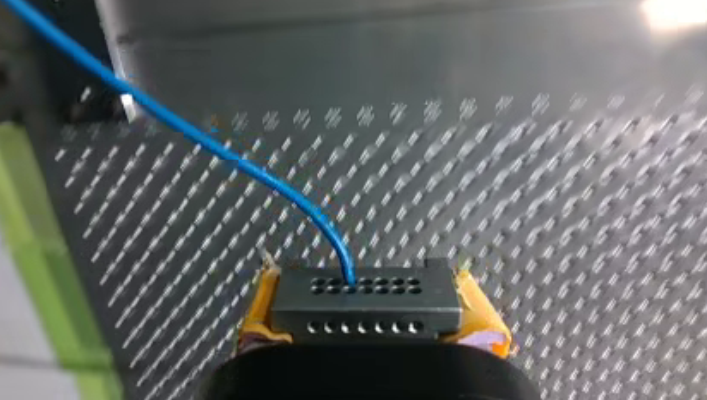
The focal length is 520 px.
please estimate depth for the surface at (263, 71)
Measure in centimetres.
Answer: 31.0
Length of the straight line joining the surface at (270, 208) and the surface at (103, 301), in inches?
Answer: 6.5
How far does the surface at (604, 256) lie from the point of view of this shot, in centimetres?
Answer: 32.5
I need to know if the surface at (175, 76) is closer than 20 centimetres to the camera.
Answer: No
